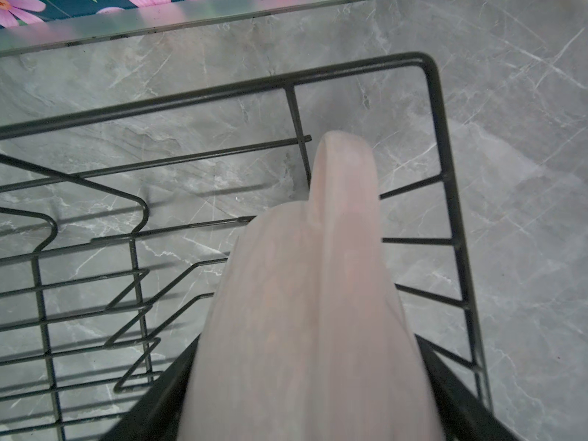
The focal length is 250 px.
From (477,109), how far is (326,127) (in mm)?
134

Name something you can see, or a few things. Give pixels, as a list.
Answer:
- cream cup [309, 305]

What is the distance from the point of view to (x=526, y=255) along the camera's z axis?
208 mm

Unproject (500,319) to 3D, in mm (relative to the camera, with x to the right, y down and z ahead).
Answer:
(180, 81, 210)

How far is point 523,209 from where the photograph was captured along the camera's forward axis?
20.7cm

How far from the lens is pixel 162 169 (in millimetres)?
218

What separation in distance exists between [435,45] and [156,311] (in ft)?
1.065

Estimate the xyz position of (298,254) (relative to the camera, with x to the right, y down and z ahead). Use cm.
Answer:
(0.2, 1.0, 7.8)

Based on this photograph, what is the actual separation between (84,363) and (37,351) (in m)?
0.041

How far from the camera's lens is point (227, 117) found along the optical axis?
0.708ft

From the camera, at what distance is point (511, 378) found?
0.692 feet

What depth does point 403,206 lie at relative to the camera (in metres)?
0.211

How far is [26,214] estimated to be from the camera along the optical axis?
0.217 m

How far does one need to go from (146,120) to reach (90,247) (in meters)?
0.113

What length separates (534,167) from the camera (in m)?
0.206
